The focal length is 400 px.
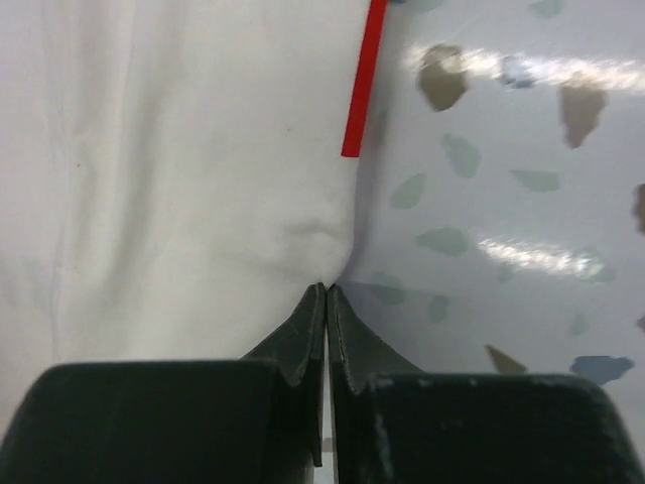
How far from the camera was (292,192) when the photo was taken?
141mm

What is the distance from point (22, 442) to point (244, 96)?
4.93 inches

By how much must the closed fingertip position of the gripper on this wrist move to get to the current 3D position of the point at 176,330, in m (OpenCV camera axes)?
(-0.066, 0.018, 0.023)

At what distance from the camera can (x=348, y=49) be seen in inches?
4.86

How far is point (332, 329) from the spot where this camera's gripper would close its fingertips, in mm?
46

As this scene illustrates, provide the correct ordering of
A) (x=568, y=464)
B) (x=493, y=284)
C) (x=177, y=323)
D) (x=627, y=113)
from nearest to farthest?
(x=568, y=464)
(x=627, y=113)
(x=493, y=284)
(x=177, y=323)

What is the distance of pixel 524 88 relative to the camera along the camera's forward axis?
0.382ft

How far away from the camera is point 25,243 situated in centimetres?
18.1

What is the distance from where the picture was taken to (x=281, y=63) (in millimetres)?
129

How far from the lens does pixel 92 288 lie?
0.579 ft

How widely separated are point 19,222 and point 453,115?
19.0cm

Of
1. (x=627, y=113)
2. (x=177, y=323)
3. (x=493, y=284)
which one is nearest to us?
(x=627, y=113)

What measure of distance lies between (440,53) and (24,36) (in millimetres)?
154

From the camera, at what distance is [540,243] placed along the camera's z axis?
5.08 inches

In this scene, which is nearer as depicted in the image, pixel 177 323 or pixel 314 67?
pixel 314 67

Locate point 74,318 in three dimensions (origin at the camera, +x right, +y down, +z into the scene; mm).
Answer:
(-121, 33, 185)

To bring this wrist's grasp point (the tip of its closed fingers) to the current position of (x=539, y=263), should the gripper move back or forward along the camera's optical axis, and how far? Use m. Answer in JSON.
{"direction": "back", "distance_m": 0.018}

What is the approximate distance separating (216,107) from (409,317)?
0.338 ft

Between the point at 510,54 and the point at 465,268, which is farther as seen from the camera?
the point at 465,268

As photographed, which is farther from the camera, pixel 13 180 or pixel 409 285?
pixel 13 180

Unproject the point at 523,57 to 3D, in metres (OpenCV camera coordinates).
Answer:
(0.056, -0.055, 0.114)

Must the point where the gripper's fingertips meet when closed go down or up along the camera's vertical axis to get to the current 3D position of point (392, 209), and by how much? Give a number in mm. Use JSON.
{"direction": "up", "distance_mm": 31}

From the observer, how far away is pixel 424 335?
0.149 meters

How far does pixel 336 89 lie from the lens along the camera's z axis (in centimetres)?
12.8

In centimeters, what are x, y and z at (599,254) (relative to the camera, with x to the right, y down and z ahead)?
(8.6, 0.2, 12.6)

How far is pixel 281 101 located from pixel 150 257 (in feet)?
0.283

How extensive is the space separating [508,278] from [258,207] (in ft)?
0.301
